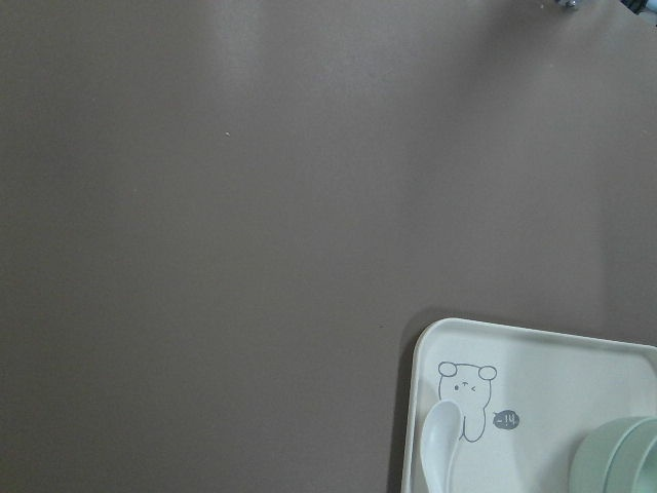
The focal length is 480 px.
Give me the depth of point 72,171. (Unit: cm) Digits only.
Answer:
30.0
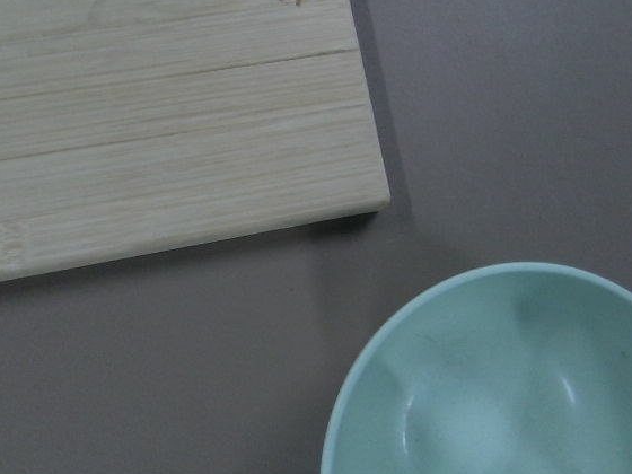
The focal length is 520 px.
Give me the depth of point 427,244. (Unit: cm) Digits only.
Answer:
22.1
